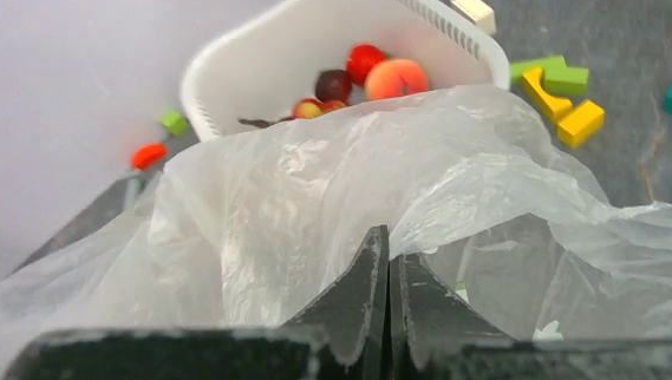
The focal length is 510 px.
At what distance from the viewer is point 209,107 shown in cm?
60.6

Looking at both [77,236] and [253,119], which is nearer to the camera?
[253,119]

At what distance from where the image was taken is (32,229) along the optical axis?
74.7 cm

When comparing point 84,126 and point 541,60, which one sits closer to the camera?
point 541,60

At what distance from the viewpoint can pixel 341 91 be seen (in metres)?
0.664

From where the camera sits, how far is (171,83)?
0.779m

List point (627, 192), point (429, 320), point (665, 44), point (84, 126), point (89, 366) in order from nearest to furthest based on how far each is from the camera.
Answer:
1. point (89, 366)
2. point (429, 320)
3. point (627, 192)
4. point (665, 44)
5. point (84, 126)

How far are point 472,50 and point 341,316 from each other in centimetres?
47.0

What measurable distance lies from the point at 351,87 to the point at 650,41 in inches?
15.38

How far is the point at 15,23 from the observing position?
62.0 centimetres

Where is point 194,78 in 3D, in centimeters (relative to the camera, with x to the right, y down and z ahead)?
(-16.2, -13.0, 61.3)

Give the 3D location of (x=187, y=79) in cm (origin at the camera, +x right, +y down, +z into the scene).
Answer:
(-17.0, -12.9, 61.4)

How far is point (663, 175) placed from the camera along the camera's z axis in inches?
19.84

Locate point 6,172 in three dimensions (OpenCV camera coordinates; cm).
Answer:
(-40.9, -2.2, 69.1)

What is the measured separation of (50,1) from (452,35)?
471 mm

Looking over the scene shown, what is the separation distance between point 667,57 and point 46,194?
0.829 meters

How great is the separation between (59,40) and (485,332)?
71.3 centimetres

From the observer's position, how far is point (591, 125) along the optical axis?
1.790 feet

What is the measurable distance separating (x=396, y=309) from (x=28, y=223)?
0.777m

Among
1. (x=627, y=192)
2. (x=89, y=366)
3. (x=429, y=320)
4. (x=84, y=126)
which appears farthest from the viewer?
(x=84, y=126)

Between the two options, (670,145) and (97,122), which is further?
(97,122)

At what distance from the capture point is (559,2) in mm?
694

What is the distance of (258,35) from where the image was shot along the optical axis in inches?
25.78
